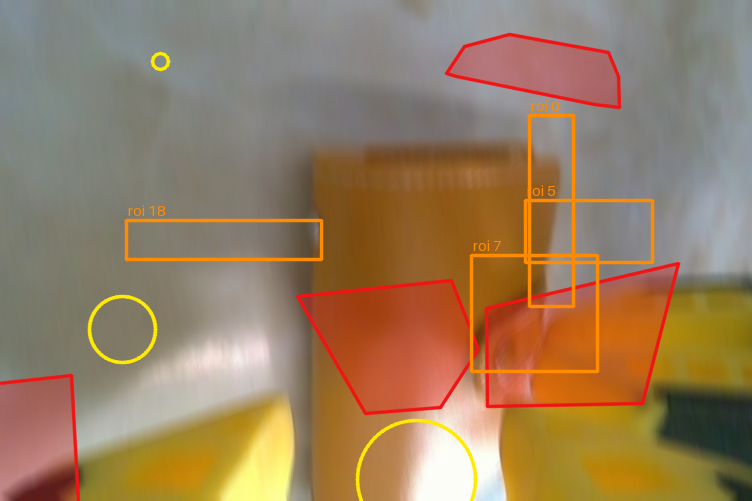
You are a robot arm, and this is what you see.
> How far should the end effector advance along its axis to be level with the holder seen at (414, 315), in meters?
approx. 0.022 m
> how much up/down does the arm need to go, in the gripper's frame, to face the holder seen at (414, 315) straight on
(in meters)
up 0.010 m
